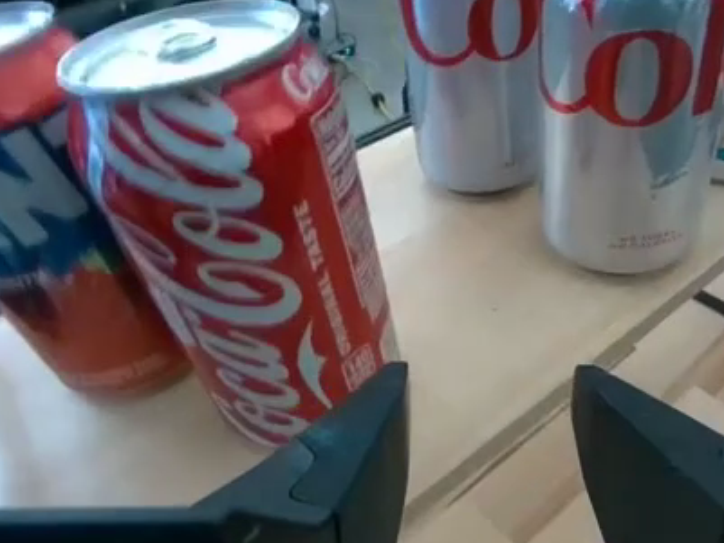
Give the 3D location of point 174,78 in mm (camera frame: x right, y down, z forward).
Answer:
(-37, -38, 122)

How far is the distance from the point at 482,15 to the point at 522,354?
131 mm

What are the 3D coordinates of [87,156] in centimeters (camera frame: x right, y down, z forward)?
(-5.8, -2.5, 13.4)

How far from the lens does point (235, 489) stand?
0.063 metres

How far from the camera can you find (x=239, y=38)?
13.6 centimetres

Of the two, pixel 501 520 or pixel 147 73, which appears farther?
pixel 501 520

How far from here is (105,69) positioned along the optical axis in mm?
133

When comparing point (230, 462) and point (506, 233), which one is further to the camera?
point (506, 233)

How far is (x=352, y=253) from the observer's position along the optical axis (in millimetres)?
159

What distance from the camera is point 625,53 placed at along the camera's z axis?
0.546 feet

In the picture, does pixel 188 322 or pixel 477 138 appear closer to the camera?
pixel 188 322

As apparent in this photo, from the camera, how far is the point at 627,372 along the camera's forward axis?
0.361 m

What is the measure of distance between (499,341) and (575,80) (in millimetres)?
95

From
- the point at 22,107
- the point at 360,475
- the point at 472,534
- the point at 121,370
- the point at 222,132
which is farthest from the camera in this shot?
the point at 472,534

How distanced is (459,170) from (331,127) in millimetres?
144

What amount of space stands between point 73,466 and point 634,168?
0.216 m

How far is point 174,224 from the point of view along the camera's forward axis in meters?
0.134

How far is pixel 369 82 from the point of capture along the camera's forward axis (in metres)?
3.113

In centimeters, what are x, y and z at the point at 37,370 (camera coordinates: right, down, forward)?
(-13.0, 4.0, 25.2)

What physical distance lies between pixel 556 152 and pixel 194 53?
130 millimetres

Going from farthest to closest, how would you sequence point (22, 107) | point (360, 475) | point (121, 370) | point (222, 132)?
point (121, 370) > point (22, 107) > point (222, 132) > point (360, 475)

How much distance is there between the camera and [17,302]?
197mm

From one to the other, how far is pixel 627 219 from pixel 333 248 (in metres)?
0.115
